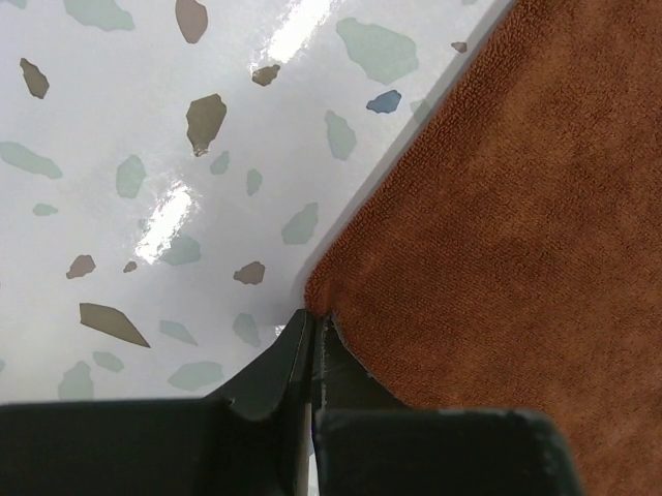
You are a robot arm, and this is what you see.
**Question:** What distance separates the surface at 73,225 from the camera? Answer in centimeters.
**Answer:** Somewhere near 12.9 cm.

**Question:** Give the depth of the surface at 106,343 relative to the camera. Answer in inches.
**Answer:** Estimated at 5.7 in.

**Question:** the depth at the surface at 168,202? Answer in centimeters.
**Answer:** It's 13.1 cm away.

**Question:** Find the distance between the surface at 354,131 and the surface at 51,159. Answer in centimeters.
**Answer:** roughly 9.4 cm

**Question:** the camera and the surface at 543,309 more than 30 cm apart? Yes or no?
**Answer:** No

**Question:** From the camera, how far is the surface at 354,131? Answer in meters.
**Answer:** Around 0.131 m.

